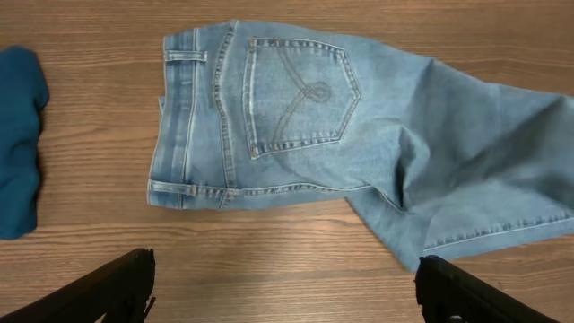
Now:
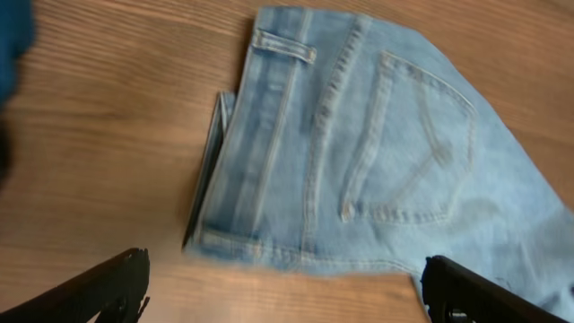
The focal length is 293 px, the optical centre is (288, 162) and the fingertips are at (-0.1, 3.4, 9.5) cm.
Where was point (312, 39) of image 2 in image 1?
[203, 46]
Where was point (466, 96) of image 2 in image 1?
[334, 43]
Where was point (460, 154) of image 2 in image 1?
[341, 89]
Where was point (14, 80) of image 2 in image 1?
[41, 122]
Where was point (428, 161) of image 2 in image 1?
[299, 100]
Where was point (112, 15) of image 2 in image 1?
[87, 71]
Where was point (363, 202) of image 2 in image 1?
[263, 142]
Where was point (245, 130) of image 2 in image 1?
[172, 114]
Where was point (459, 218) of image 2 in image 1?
[357, 138]
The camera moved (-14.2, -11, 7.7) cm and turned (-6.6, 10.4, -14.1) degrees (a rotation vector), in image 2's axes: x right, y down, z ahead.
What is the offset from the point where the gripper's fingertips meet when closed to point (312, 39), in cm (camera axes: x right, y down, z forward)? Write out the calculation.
Match in image 1: (203, 46)
Lens distortion: small
With the camera's turn undone = (203, 46) rotated by (6.6, -10.4, 14.1) degrees = (175, -31)
Shift in x = 175 - 312 = -137 px
Pixels from centre = 175 - 288 = -113 px
Depth = (focal length * move right - pixels from centre * move ahead) / shift = (293 * (-14.2) - (-113) * 7.7) / (-137) = (-4160.6 - (-870.1)) / (-137) = -3290.5 / (-137) = 24.0 cm
Right of the camera = (x - centre x) * depth / focal length = (312 - 288) * 24.0 / 293 = 2.0 cm
Down from the camera = (y - centre y) * depth / focal length = (39 - 162) * 24.0 / 293 = -10.1 cm
Offset = (right, down, depth) - fingertips = (2.0, -10.1, 24.0) - (-0.1, 3.4, 9.5) = (2.1, -13.5, 14.5) cm
If I closed now, would that point be between the fingertips? no
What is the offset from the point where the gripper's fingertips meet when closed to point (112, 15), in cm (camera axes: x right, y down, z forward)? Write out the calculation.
Match in image 1: (87, 71)
Lens distortion: small
With the camera's turn undone = (87, 71) rotated by (6.6, -10.4, 14.1) degrees = (23, -51)
Shift in x = 23 - 112 = -89 px
Pixels from centre = 23 - 288 = -265 px
Depth = (focal length * move right - pixels from centre * move ahead) / shift = (293 * (-14.2) - (-265) * 7.7) / (-89) = (-4160.6 - (-2040.5)) / (-89) = -2120.1 / (-89) = 23.8 cm
Right of the camera: about -14.6 cm
Down from the camera: about -12.1 cm
Offset = (right, down, depth) - fingertips = (-14.6, -12.1, 23.8) - (-0.1, 3.4, 9.5) = (-14.5, -15.5, 14.3) cm
If I closed now, would that point be between the fingertips? no
